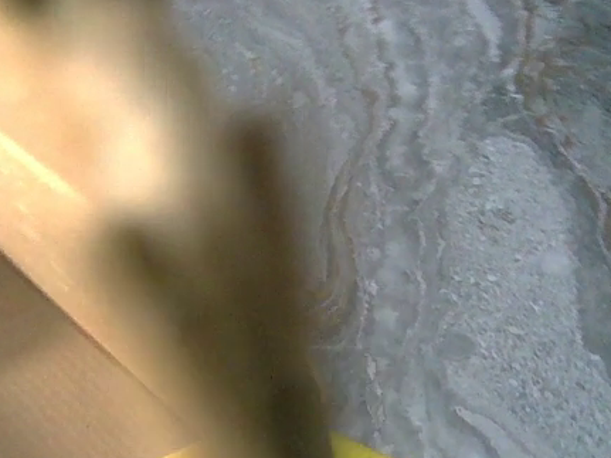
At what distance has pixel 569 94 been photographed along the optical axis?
272 millimetres

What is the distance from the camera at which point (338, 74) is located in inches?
11.13

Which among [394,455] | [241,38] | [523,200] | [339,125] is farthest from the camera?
[241,38]

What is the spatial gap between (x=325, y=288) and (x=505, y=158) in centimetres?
10.2

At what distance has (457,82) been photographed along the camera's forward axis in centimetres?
27.7

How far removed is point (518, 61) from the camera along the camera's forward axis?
0.925ft

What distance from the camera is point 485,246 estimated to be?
0.24 m

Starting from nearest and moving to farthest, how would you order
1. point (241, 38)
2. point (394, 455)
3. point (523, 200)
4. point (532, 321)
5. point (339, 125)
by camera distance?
point (394, 455) → point (532, 321) → point (523, 200) → point (339, 125) → point (241, 38)

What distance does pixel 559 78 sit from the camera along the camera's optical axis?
27.6cm

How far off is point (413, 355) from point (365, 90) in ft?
0.43

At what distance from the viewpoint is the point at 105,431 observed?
20.7cm

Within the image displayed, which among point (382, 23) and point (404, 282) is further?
point (382, 23)

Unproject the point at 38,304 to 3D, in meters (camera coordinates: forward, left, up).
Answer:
(0.230, 0.115, -0.033)

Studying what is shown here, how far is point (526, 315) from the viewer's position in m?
0.23

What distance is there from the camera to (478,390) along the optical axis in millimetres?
214

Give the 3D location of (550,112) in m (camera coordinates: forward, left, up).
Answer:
(0.268, -0.113, 0.054)

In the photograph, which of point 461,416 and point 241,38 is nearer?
point 461,416

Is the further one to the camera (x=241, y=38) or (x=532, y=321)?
(x=241, y=38)

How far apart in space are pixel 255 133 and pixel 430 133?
0.08 metres

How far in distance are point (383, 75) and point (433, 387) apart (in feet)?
0.50

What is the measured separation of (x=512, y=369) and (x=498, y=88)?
5.32 inches

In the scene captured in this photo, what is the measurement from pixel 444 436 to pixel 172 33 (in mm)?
241

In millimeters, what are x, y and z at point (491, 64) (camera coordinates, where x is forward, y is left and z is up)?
(282, -91, 81)
